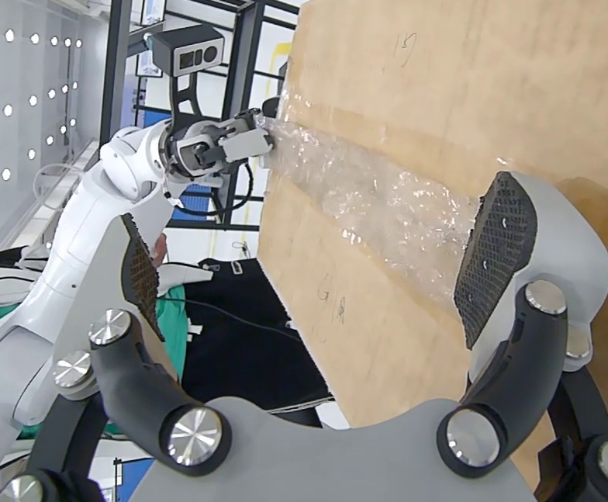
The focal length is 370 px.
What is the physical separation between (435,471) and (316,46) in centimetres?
27.0

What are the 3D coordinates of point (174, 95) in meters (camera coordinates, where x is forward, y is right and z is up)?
(0.392, -0.141, 0.160)

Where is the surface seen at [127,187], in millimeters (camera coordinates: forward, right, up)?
(472, -216, 75)

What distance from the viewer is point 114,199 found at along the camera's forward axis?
1.561 ft

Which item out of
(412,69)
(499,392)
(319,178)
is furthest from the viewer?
(319,178)

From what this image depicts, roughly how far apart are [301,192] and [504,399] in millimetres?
237

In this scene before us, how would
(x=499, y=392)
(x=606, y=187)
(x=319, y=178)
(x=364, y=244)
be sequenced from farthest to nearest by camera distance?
1. (x=319, y=178)
2. (x=364, y=244)
3. (x=606, y=187)
4. (x=499, y=392)

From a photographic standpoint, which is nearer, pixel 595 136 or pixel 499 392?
pixel 499 392

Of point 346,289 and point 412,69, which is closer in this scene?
point 412,69

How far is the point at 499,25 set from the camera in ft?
0.366

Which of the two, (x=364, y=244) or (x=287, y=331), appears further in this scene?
(x=287, y=331)

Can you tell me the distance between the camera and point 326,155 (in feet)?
0.805

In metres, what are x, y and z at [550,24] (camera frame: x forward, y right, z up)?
(0.093, 0.073, 0.067)

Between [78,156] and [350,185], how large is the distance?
6.431 metres

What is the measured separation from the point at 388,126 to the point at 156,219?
1.269 feet

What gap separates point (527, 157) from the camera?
0.112 metres

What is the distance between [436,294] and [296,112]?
0.203 meters

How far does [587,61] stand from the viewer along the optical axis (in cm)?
8.5

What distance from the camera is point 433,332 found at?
0.513 ft

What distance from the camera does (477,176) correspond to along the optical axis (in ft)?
0.433

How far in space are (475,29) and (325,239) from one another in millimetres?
157

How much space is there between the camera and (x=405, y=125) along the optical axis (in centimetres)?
16.9

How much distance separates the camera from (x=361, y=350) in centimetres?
20.5
